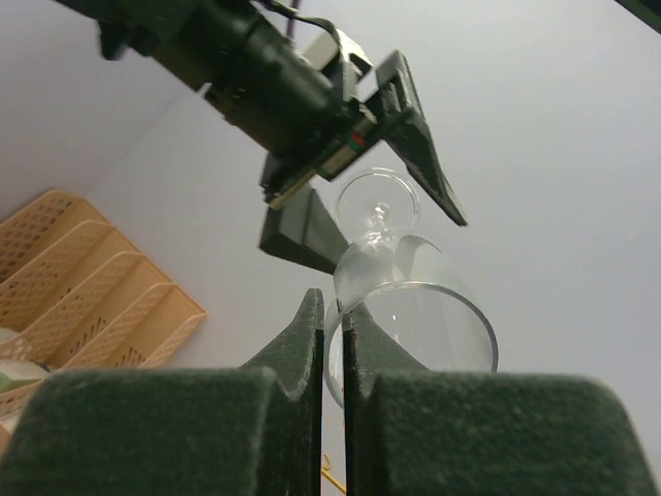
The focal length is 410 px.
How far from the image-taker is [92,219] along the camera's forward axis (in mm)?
739

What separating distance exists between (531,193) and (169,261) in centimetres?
65.3

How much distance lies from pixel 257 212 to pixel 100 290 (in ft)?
1.000

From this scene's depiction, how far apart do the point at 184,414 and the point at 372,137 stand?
0.634ft

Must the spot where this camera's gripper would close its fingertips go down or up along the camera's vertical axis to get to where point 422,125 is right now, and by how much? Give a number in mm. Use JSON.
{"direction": "up", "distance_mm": 80}

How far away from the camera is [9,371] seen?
1.873 feet

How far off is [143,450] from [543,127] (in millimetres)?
787

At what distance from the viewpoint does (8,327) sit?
701mm

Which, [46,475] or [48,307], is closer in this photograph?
[46,475]

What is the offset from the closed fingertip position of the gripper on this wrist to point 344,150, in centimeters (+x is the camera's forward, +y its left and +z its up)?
(6.6, -0.5, 7.0)

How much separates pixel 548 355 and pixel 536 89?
45.5 centimetres

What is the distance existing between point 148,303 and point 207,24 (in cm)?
60.4

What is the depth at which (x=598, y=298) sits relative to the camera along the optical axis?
67.4 centimetres

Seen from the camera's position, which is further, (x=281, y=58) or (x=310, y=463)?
(x=281, y=58)

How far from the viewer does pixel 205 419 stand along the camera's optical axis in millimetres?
33

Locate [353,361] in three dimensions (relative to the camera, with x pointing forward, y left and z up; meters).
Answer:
(0.083, -0.003, -0.022)

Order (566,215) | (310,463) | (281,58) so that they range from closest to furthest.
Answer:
(310,463), (281,58), (566,215)

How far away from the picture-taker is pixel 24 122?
55.8 cm

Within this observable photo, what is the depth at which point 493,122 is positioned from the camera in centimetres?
69.2

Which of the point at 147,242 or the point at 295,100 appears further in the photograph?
the point at 147,242

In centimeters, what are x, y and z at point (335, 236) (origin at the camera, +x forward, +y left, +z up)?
(28.9, 0.2, 1.2)

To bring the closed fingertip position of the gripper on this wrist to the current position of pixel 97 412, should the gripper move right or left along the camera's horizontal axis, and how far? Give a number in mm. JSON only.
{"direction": "left", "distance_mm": 18}

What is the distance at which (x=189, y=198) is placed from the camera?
75.7 centimetres

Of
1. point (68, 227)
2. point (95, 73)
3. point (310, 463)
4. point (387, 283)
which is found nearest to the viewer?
point (310, 463)

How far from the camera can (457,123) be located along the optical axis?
2.280ft

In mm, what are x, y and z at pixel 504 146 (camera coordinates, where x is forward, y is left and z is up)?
(689, -286, 183)

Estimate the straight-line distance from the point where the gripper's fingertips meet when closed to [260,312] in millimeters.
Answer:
617
